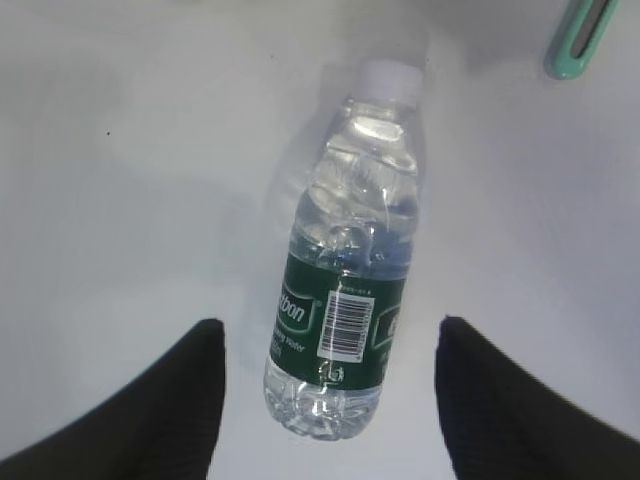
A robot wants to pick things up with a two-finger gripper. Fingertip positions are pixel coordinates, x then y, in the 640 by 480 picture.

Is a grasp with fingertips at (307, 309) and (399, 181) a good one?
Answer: No

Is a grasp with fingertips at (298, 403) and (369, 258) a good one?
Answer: No

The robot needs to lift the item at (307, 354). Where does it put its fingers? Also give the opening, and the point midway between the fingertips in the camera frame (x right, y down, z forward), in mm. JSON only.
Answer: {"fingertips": [[274, 232], [433, 265]], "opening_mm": 81, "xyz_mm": [15, 12, 245]}

